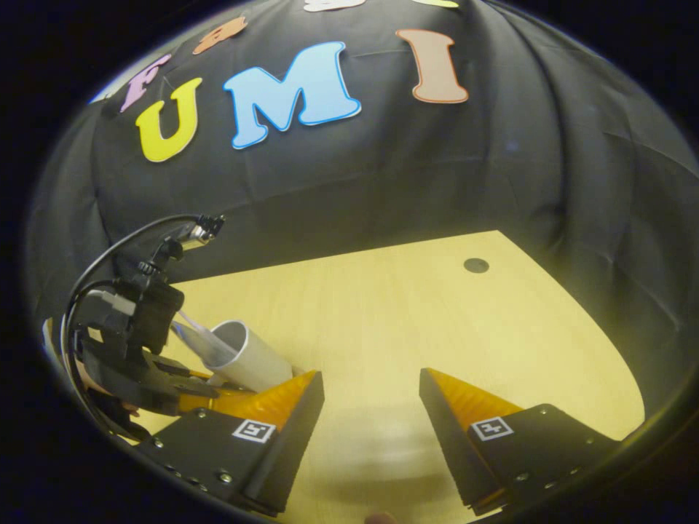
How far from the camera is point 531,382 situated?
0.199m

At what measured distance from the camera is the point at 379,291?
0.453 meters

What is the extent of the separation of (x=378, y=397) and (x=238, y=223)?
61.7cm

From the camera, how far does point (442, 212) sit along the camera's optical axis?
1.858ft

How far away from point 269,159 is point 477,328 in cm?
62.4

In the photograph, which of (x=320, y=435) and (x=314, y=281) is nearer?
(x=320, y=435)

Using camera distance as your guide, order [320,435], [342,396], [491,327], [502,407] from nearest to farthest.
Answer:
[502,407]
[320,435]
[342,396]
[491,327]

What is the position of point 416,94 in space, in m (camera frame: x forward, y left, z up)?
(0.400, -0.141, 0.450)

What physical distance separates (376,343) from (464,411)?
26.7 cm

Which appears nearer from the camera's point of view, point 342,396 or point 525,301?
point 342,396

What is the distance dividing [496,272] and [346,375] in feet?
1.211

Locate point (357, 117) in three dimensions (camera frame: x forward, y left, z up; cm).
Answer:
(44.9, -0.9, 38.2)

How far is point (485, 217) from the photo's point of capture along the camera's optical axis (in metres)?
0.560

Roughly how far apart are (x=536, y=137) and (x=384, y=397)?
2.490ft

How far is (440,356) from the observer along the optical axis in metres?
0.290

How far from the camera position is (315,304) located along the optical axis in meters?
0.454

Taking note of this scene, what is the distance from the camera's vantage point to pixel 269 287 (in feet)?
1.769

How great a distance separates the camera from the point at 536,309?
0.300 meters

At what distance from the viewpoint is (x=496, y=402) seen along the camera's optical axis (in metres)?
0.082

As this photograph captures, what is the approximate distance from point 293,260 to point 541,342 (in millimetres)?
647

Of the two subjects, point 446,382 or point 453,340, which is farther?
point 453,340

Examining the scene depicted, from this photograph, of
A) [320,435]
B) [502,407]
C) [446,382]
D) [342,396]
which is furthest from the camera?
[342,396]

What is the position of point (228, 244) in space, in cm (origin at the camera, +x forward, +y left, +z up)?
(67.0, 38.6, 6.3)
